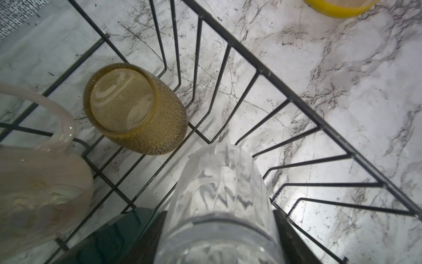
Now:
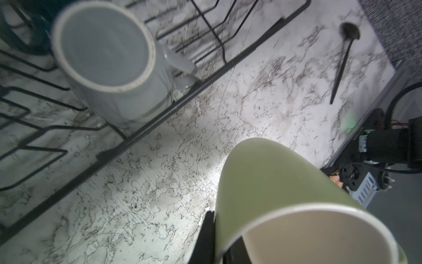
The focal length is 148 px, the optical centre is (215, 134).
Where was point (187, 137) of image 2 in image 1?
out of view
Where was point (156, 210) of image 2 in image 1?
out of view
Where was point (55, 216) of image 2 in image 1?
out of view
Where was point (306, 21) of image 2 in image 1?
[390, 117]
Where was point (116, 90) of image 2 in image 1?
moved
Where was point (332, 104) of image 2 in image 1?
out of view
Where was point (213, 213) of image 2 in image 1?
moved
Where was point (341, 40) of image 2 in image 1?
out of view
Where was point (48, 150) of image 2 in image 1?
out of view
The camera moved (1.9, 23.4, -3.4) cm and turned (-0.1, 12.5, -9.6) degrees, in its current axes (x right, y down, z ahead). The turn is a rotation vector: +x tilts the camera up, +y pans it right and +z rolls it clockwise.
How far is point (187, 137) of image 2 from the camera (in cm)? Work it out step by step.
Same point in image 1: out of view, so can't triangulate
Depth by eye ≈ 21.7 cm
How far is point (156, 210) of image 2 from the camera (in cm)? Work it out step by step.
Same point in image 1: out of view, so can't triangulate
Depth by eye ≈ 19.8 cm
